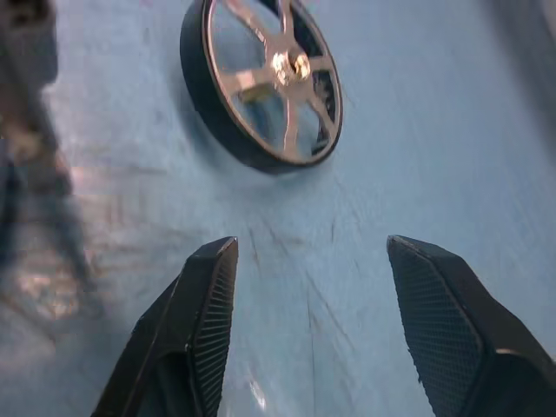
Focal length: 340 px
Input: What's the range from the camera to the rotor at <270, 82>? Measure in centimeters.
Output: 15.3
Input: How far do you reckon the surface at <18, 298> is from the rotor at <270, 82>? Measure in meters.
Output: 0.124
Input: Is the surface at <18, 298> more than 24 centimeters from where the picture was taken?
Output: no
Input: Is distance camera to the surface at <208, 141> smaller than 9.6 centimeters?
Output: no
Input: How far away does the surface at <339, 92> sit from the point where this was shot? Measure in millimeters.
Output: 182
